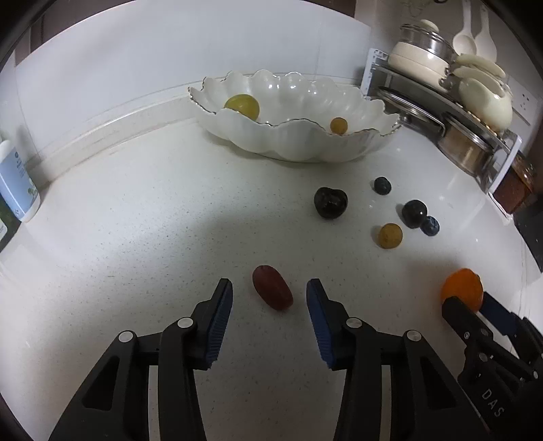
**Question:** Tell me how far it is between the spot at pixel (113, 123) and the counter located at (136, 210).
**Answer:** around 8.1 in

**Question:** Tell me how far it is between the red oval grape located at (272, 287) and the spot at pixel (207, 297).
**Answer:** around 1.8 in

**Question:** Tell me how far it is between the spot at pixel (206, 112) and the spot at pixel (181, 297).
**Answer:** around 6.7 in

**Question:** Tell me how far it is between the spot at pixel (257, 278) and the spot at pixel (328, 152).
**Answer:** around 5.2 in

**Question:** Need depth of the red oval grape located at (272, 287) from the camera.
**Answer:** around 4.9 in

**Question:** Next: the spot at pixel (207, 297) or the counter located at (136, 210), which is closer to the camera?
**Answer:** the spot at pixel (207, 297)

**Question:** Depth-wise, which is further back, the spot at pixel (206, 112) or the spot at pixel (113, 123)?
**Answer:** the spot at pixel (113, 123)

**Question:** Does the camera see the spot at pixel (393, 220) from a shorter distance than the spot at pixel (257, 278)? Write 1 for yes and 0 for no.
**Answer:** 0

